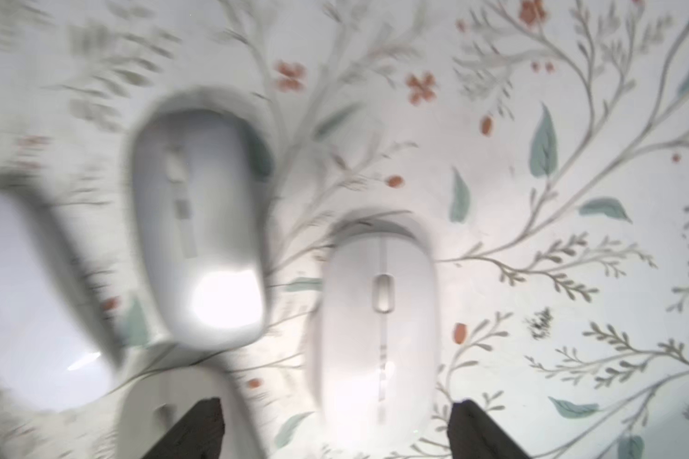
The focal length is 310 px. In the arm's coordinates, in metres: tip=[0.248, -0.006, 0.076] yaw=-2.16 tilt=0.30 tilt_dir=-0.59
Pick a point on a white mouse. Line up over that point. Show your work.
White mouse: at (378, 347)
Spot straight below the gripper: (344, 338)
Error right in the image: about 0.016 m
Error up in the image: about -0.004 m
Image right, in the arm's axes = (cos(yaw), sin(yaw)) = (cos(-2.16), sin(-2.16)) = (-0.556, -0.831)
Image up, in the arm's axes = (-sin(yaw), cos(yaw)) = (0.831, -0.556)
Move = error right * image right + error up * image up = 0.016 * (-0.556, -0.831) + (-0.004) * (0.831, -0.556) = (-0.012, -0.011) m
Target = tip + move = (0.248, -0.006) + (-0.012, -0.011) = (0.236, -0.017) m
Length of the move = sqrt((-0.012)^2 + (-0.011)^2) = 0.016 m
Lined up before moving (within 0.02 m)? 0.016 < 0.02, so yes
